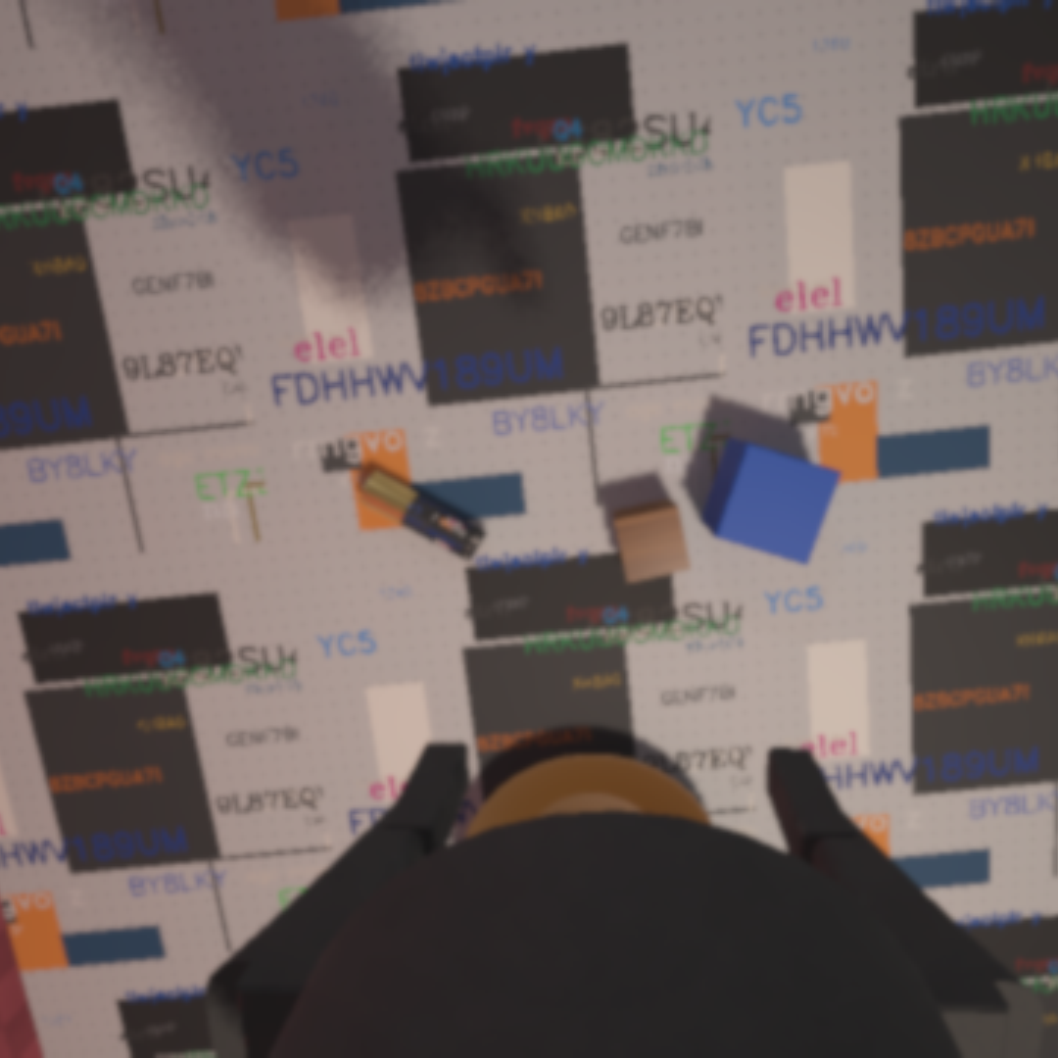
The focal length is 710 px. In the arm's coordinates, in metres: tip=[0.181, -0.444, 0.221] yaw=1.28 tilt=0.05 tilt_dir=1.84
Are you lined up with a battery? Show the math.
Battery: at (421, 515)
Going straight down, the gripper lands at: (599, 538)
Offset right in the picture ≈ -0.090 m
Offset up in the picture ≈ 0.015 m
Picture right, in the arm's axes = (cos(yaw), sin(yaw)) = (cos(1.28), sin(1.28)) = (0.287, 0.958)
Picture up, in the arm's axes = (-sin(yaw), cos(yaw)) = (-0.958, 0.287)
Move = offset right · picture right + offset up · picture up = -0.090 · (0.287, 0.958) + 0.015 · (-0.958, 0.287) = (-0.040, -0.082) m
New position = tip + move = (0.181, -0.444) + (-0.040, -0.082) = (0.141, -0.526) m
Length of the move = √((-0.040)² + (-0.082)²) = 0.091 m
Lined up (within 0.02 m)? 0.091 ≥ 0.02, so no
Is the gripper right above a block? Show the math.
Block: at (650, 539)
Going straight down, the gripper lands at: (599, 538)
Offset right in the picture ≈ 0.025 m
Offset up in the picture ≈ 0.005 m
Picture right, in the arm's axes = (cos(yaw), sin(yaw)) = (cos(1.28), sin(1.28)) = (0.287, 0.958)
Picture up, in the arm's axes = (-sin(yaw), cos(yaw)) = (-0.958, 0.287)
Move = offset right · picture right + offset up · picture up = 0.025 · (0.287, 0.958) + 0.005 · (-0.958, 0.287) = (0.002, 0.025) m
New position = tip + move = (0.181, -0.444) + (0.002, 0.025) = (0.183, -0.419) m
Length of the move = √(0.002² + 0.025²) = 0.025 m
Lined up (within 0.02 m)? 0.025 ≥ 0.02, so no
